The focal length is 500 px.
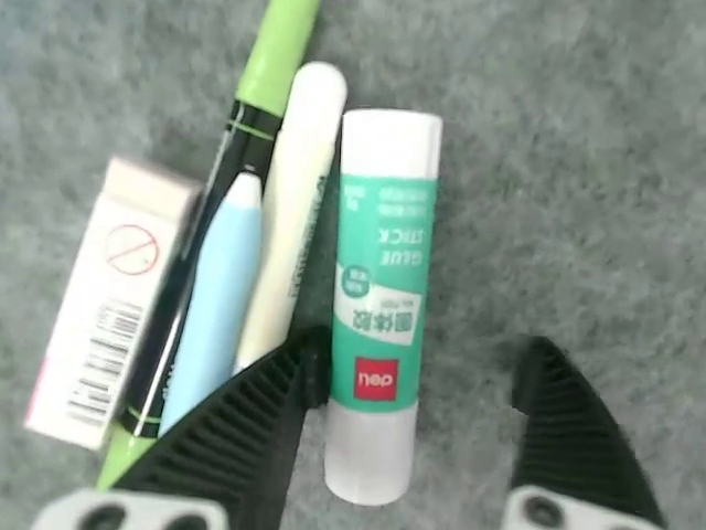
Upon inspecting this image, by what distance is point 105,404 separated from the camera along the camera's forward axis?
0.351 ft

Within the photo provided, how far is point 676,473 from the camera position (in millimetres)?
134

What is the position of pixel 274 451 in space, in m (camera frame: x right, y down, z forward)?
(-0.017, 0.035, 0.095)

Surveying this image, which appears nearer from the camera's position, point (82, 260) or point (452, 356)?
point (82, 260)

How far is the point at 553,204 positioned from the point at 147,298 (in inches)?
3.75

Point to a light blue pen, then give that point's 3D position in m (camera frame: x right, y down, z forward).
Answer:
[214,298], at (-0.031, 0.007, 0.104)

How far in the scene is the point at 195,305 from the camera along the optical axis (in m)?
0.11

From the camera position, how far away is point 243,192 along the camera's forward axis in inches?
4.02

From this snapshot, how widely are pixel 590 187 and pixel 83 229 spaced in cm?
12.1

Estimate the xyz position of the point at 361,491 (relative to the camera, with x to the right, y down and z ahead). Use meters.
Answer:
(0.000, 0.052, 0.115)

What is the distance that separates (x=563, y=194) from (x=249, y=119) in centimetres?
7.5

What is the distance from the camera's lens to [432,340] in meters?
0.12

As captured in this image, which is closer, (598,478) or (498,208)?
(598,478)

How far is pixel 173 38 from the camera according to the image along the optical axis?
0.11m

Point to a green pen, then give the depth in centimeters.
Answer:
(248, 123), 10.6 centimeters

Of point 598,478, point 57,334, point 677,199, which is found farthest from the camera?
point 677,199

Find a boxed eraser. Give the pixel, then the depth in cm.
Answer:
(99,298), 10.3 cm

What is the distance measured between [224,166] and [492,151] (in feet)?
0.20

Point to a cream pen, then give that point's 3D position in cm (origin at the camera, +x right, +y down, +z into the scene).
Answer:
(292,210), at (-1.5, -1.2, 10.9)

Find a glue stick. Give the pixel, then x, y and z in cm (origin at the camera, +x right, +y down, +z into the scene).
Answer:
(381, 332), at (0.4, 1.5, 10.8)

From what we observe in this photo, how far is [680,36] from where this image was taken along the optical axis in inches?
4.64

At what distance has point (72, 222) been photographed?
11.6 cm
